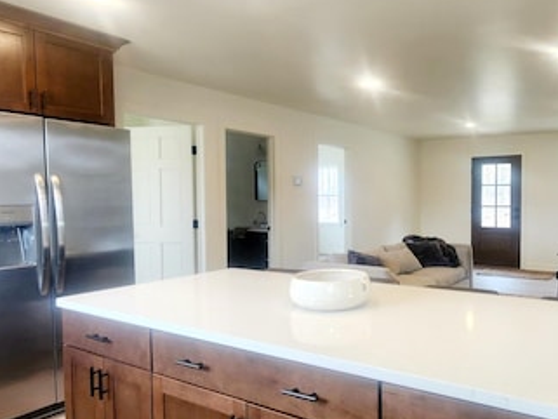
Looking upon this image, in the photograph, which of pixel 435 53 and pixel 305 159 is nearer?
pixel 435 53

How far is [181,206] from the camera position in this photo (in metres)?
4.76

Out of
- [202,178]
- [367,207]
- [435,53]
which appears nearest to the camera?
[435,53]

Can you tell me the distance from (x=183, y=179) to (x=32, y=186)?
1.84 meters

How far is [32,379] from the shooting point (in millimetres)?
3041

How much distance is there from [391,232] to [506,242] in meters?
2.05

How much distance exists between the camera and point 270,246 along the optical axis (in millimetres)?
5601

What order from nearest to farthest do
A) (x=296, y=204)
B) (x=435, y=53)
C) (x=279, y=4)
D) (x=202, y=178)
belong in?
(x=279, y=4) → (x=435, y=53) → (x=202, y=178) → (x=296, y=204)

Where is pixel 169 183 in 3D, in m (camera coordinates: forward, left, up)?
(4.84, 0.98, 0.24)

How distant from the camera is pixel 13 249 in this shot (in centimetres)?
305

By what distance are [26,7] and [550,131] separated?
23.0ft

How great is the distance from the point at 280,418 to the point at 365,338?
326mm

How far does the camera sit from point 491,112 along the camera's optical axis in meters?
5.66

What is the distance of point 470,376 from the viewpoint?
991 millimetres

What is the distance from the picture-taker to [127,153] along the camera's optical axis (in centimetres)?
343

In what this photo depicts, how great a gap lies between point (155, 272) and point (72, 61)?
85.5 inches

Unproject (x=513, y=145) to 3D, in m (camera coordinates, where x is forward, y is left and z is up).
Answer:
(7.55, -4.06, 1.11)

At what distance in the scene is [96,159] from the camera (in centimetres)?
329

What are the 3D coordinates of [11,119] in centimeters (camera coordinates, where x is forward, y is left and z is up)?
(297, 141, 49)

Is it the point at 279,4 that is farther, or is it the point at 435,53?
the point at 435,53

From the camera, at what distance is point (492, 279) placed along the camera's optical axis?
6.77 m

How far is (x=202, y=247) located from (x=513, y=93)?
353 cm
